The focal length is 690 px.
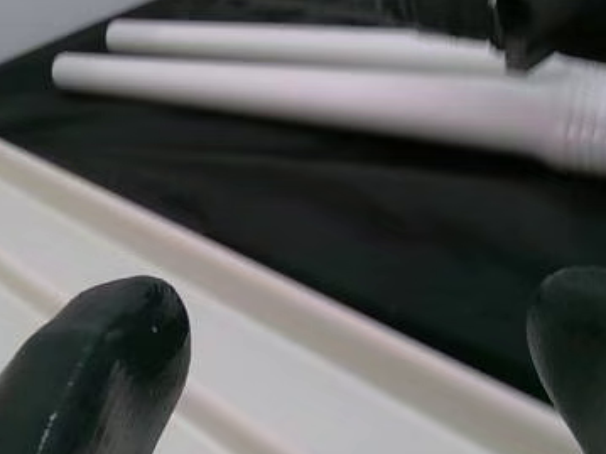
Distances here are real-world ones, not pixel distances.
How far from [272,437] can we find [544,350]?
0.439ft

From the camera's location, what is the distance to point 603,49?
0.257m

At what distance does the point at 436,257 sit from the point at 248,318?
0.266 ft

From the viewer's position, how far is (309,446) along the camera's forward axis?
0.210 m

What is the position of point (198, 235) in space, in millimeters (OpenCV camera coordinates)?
(-47, 4, 310)

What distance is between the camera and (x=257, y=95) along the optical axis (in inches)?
15.21

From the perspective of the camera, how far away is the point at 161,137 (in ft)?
1.292

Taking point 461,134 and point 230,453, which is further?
point 461,134

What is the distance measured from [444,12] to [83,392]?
9.71 inches

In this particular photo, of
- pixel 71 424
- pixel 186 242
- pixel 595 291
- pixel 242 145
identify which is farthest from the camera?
pixel 242 145

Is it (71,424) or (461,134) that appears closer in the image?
(71,424)

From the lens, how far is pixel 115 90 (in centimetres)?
44.3

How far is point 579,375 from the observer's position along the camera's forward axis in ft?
0.293

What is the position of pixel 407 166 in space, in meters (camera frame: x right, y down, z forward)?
(0.051, -0.030, 0.337)

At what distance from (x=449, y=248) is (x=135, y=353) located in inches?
8.60

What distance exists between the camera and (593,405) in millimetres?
85

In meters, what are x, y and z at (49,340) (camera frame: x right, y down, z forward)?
(-0.028, 0.013, 0.075)

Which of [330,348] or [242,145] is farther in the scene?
[242,145]

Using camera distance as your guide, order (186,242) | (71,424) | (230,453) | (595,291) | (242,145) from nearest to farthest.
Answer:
(71,424)
(595,291)
(230,453)
(186,242)
(242,145)

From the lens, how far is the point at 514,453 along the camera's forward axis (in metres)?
0.192

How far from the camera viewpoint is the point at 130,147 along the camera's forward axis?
1.271 ft

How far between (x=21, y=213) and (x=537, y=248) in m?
0.233

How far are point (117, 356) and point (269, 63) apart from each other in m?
0.373
